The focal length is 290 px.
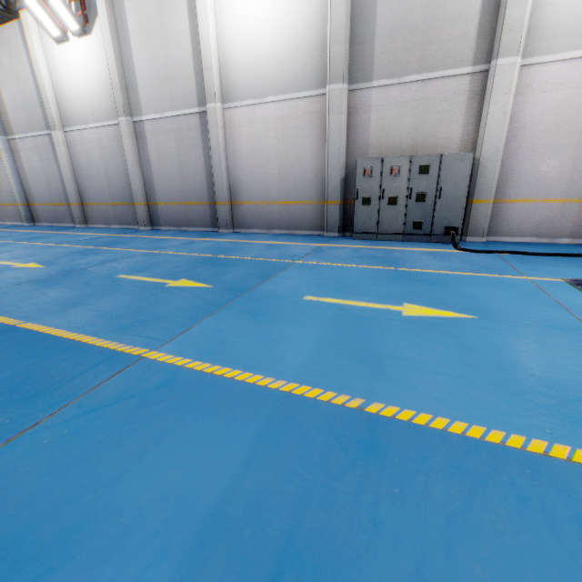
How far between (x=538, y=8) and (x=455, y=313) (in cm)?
773

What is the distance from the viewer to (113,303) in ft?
13.3

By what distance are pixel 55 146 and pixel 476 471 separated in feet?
56.5

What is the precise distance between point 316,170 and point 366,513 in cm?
907

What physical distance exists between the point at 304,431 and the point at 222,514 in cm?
63

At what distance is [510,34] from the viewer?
21.0 ft

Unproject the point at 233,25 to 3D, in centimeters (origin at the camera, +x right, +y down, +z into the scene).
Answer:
(-171, -788, 862)

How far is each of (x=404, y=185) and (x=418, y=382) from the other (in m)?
6.78

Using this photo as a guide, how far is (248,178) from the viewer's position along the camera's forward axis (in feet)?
32.7

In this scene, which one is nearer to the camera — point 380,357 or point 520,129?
point 380,357

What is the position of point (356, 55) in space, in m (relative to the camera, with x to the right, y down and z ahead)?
(1.73, -6.28, 7.74)

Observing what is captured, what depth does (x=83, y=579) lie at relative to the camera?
1146mm

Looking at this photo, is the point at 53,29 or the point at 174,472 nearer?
the point at 174,472

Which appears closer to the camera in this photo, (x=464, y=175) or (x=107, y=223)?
(x=464, y=175)

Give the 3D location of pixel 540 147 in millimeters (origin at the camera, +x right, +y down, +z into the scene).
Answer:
(5971, -3426, 6961)

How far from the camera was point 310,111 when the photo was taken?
8578 millimetres

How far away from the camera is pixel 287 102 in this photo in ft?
28.7

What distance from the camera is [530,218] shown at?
7.45 meters

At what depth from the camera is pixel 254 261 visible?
6.25 metres

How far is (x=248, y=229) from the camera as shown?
10.6m

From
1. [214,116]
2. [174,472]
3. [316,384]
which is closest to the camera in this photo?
[174,472]

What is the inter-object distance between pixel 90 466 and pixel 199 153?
35.2 ft

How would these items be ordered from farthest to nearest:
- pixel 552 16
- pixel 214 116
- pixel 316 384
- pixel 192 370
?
pixel 214 116
pixel 552 16
pixel 192 370
pixel 316 384
